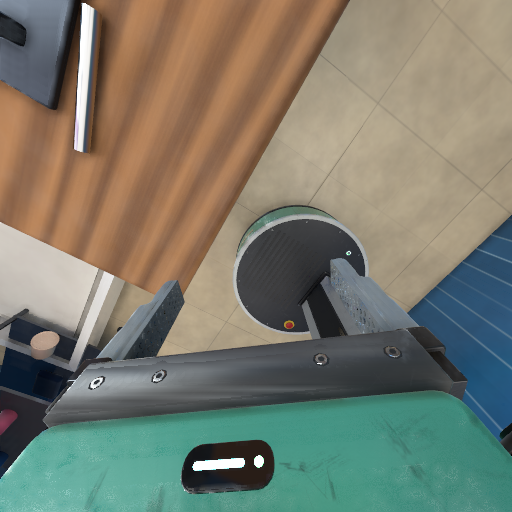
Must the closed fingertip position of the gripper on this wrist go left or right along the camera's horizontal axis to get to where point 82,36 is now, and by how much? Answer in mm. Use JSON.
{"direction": "left", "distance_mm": 165}

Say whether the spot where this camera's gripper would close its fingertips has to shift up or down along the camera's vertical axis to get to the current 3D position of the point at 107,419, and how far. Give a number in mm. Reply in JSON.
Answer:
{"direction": "down", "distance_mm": 26}

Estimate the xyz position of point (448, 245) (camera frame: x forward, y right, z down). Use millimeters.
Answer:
(1159, 1009, -55)

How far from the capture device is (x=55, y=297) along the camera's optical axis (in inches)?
44.88

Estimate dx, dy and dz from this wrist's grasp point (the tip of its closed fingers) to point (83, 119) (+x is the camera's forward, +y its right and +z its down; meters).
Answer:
(0.076, -0.186, -0.167)

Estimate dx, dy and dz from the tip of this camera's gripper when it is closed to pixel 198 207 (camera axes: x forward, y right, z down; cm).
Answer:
(12.7, -7.4, -8.3)

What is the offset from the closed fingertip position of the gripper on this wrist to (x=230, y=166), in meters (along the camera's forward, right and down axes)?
(0.108, -0.030, -0.129)

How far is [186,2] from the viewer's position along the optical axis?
0.703ft

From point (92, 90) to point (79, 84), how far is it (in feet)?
0.035

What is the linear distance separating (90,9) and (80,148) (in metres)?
0.125

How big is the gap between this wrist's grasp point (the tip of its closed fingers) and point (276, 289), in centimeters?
80.2

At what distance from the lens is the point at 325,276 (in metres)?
0.905

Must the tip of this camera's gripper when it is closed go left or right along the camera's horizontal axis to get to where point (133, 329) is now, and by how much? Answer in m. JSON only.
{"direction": "left", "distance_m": 0.062}

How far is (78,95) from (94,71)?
0.097 feet

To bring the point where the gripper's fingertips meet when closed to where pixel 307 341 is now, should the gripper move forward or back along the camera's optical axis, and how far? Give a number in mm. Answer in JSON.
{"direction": "back", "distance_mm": 90}

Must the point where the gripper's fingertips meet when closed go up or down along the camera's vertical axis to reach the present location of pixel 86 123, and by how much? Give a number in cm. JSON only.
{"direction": "up", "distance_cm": 16.4}

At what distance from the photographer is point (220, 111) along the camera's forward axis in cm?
24.9

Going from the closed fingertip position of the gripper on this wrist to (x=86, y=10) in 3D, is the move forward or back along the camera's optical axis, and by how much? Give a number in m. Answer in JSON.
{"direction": "forward", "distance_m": 0.041}

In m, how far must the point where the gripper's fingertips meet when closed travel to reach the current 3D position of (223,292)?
1.142

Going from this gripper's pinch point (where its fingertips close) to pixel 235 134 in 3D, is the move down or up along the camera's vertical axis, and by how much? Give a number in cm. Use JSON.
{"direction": "up", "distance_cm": 16.1}
